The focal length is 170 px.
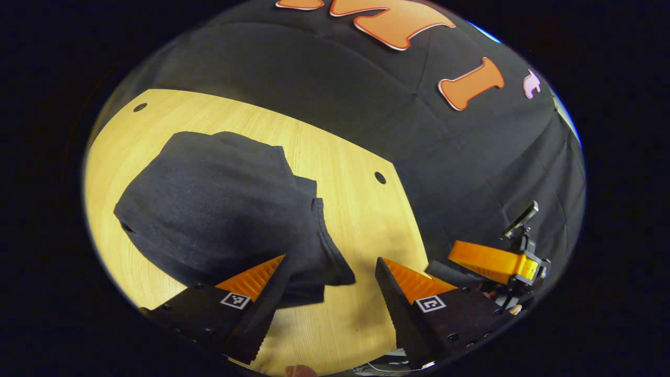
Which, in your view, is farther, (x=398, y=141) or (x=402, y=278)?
(x=398, y=141)

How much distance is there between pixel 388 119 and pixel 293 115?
0.322 m

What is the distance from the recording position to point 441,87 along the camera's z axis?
1.191 ft

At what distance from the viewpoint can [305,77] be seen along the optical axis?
1.194 feet

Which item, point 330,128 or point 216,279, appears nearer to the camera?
point 216,279

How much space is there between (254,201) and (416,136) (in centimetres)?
62.6

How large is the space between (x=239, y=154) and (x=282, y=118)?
26.0 centimetres

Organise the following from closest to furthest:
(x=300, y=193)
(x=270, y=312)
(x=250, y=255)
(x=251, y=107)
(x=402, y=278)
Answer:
1. (x=270, y=312)
2. (x=402, y=278)
3. (x=250, y=255)
4. (x=300, y=193)
5. (x=251, y=107)

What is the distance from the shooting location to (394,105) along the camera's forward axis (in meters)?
0.454

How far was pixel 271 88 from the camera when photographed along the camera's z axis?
384mm

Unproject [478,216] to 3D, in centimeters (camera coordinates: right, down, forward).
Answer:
(76.6, 15.0, 64.5)

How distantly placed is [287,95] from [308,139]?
0.180 meters

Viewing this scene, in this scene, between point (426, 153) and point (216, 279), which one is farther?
point (426, 153)

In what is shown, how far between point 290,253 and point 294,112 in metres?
0.471

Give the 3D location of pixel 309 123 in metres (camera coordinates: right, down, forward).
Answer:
(-0.087, -0.264, 0.527)

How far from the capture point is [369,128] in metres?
0.553

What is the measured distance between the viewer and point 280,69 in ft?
1.070

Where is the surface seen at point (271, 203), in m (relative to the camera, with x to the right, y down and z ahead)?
(-0.105, 0.023, 0.265)

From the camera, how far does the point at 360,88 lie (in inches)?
15.83

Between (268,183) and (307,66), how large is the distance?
0.373m

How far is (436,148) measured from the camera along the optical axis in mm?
642

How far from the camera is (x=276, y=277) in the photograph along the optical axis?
0.117 metres

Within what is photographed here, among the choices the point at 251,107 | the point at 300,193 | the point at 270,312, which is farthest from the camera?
the point at 251,107
